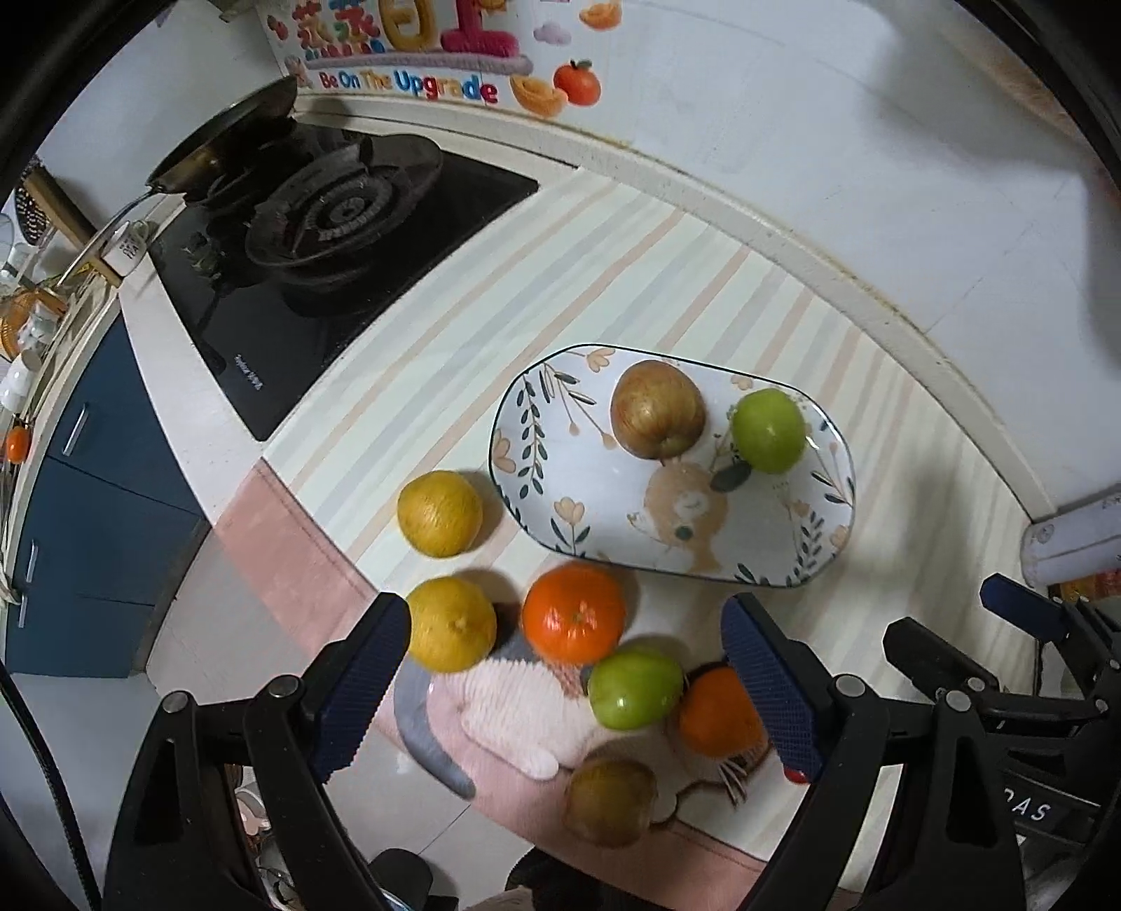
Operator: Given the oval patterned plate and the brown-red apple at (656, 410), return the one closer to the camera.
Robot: The brown-red apple
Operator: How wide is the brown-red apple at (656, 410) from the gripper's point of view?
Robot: 64 millimetres
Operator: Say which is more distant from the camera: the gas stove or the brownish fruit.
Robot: The gas stove
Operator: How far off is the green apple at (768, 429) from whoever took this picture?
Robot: 266 millimetres
